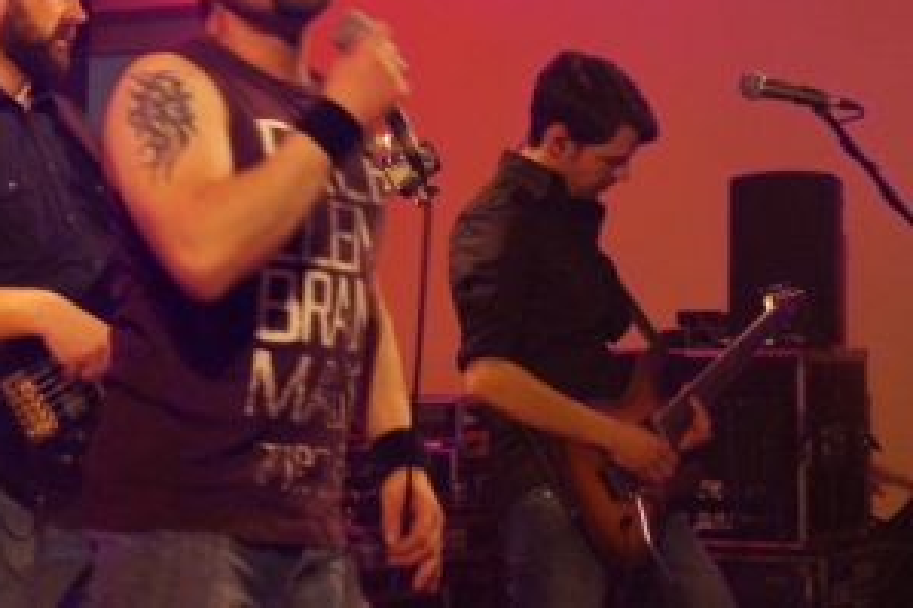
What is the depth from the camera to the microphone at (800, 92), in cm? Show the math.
Edges: (738, 86), (860, 104)
Physical size parallel to the image plane: about 23.3 cm
Apparent size = sqrt((860 - 738)^2 + (104 - 86)^2) = 123 px
Focal length: about 2540 px
Distance from the camera = focal length * physical size / apparent size = 2540 * 23.3 / 123 = 481.2 cm
